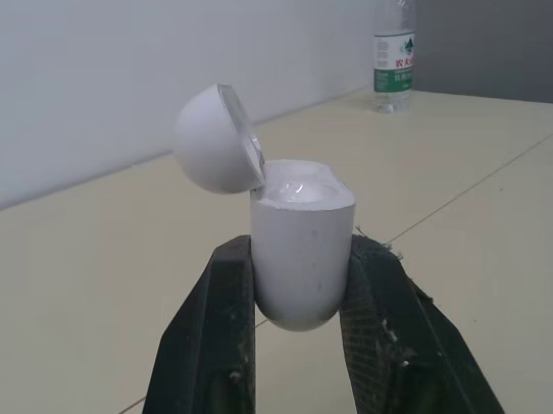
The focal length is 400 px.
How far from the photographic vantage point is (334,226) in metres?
0.07

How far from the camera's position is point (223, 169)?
7.4cm

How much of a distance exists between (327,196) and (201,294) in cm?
3.0

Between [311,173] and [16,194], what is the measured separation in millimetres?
565

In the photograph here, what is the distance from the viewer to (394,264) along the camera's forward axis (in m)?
0.08

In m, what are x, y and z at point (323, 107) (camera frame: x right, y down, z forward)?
(0.092, -0.194, 0.791)

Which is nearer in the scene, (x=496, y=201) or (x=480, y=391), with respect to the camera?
(x=480, y=391)

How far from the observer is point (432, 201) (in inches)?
15.58

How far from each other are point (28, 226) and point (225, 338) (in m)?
0.47

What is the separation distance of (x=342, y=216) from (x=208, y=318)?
0.03m

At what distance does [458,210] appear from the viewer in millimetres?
374

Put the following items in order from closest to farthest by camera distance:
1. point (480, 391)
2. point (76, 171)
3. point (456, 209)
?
point (480, 391) < point (456, 209) < point (76, 171)

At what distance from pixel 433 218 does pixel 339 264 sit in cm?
31.4

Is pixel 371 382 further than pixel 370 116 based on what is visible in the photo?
No

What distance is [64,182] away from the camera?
1.823 ft

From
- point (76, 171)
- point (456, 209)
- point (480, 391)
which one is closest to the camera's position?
point (480, 391)

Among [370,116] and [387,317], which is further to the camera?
[370,116]

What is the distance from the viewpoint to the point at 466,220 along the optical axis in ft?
1.17

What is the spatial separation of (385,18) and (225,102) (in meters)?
0.66

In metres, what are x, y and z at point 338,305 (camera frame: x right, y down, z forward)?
(0.013, 0.020, 0.083)

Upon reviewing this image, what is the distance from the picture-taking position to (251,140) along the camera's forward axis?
0.08 metres

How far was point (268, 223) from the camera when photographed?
0.08 metres

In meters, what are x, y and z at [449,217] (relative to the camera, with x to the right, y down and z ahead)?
(0.155, 0.010, 0.364)
